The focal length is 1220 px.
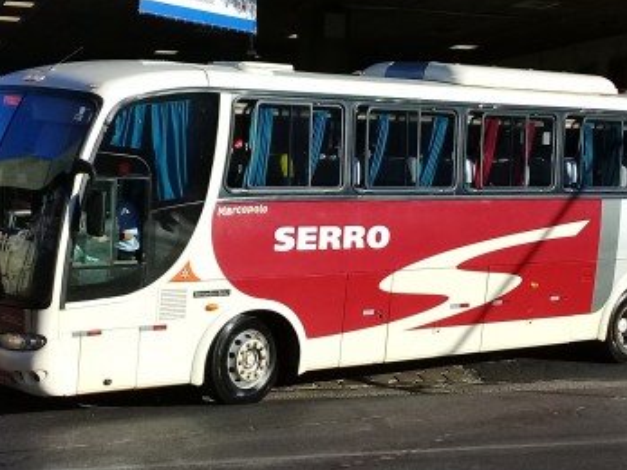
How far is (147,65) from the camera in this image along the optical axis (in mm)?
10864

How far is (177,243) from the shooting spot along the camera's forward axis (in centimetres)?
1075

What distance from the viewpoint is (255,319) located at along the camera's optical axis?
11.5m

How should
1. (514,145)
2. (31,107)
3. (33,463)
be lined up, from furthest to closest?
(514,145), (31,107), (33,463)

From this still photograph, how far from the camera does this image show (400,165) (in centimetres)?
1236

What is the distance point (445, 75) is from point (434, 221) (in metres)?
1.72

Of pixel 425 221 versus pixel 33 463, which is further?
pixel 425 221

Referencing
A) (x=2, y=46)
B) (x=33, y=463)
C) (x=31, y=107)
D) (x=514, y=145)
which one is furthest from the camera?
(x=2, y=46)

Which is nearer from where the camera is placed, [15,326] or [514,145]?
[15,326]

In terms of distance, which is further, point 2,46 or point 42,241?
point 2,46

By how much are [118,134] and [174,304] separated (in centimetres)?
157

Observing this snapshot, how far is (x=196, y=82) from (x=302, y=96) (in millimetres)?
1178

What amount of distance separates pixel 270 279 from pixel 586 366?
5.10 m

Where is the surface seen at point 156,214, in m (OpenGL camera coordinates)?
(-1.36, 0.18, -10.62)

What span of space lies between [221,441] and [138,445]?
65 centimetres

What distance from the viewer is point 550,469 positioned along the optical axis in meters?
8.76

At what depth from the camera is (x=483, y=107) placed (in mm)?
12985

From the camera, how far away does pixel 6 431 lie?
10.1 m

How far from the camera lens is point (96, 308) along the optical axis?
10.3 m

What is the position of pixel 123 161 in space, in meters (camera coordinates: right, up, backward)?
(-1.61, 0.62, -10.41)

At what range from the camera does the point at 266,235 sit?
11373mm

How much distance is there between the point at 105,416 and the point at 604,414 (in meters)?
4.57

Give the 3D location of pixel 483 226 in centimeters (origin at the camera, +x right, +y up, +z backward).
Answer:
(183, 9, -1303)
